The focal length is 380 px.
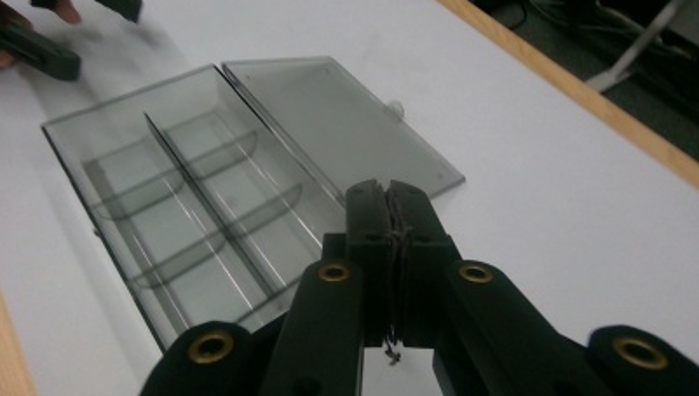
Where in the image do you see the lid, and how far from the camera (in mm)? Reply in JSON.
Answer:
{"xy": [342, 126], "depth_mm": 337}

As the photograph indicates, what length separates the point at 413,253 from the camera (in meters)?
0.08

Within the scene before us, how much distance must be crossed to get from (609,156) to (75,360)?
1.494ft

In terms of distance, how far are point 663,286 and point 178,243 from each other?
36.3cm

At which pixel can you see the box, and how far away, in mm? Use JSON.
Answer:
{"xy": [192, 215], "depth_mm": 266}

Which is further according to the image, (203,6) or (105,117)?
(203,6)

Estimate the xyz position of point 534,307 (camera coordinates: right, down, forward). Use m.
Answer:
(0.030, 0.018, 0.063)

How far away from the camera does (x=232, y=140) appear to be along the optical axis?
0.31 metres

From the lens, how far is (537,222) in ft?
1.02

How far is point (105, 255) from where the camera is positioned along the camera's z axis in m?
0.24

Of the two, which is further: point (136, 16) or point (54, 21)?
point (54, 21)

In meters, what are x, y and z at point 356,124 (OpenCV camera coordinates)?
(0.006, -0.066, 0.341)

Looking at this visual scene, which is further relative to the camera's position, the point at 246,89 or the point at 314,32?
the point at 314,32

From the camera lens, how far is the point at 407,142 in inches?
13.31

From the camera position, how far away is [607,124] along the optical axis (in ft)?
1.29

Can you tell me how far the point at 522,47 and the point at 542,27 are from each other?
5.010 feet

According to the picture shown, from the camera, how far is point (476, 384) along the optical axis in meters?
0.06

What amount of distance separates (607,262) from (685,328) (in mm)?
64

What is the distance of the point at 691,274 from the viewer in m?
0.30
